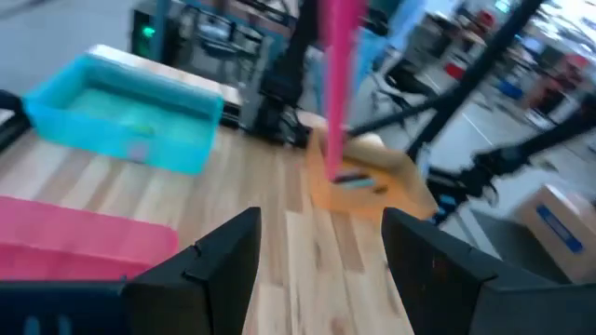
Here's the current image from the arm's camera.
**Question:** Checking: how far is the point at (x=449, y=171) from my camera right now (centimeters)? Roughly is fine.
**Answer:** 87 cm

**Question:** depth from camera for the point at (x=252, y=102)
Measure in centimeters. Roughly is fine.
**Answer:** 69 cm

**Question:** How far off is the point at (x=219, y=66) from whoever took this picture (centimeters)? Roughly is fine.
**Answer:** 247 cm

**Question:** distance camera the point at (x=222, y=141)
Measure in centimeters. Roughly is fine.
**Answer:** 60 cm

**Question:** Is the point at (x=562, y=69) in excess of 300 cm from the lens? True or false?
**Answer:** true

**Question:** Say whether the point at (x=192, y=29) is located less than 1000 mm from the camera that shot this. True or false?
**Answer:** false

